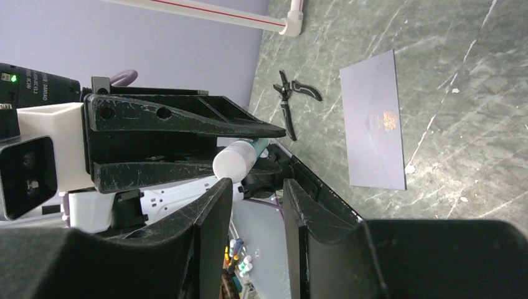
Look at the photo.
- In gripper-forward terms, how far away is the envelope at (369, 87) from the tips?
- ~293 millimeters.
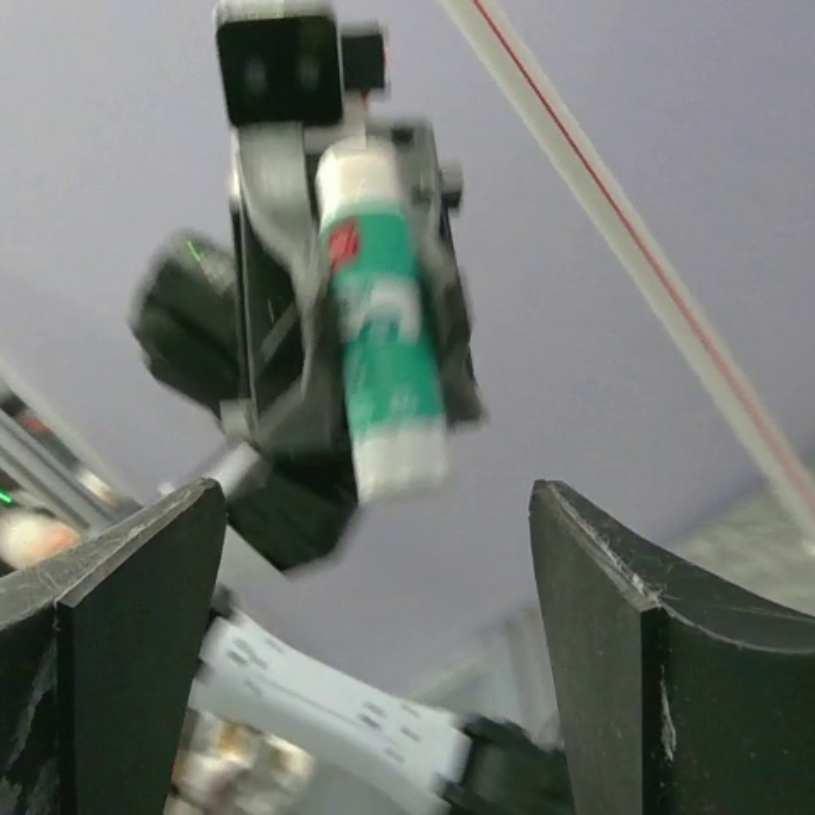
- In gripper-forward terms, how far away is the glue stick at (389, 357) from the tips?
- ~20 millimeters.
